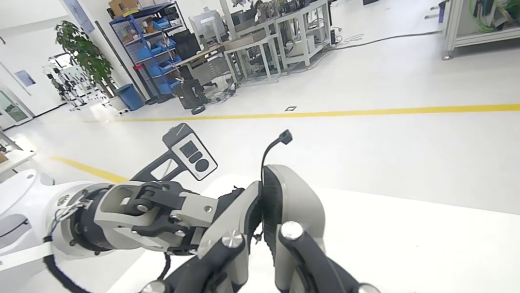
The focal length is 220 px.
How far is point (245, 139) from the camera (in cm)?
230.5
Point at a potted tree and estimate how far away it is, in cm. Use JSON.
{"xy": [86, 55], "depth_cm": 433.2}
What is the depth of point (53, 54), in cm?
505.0
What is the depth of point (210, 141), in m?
2.55
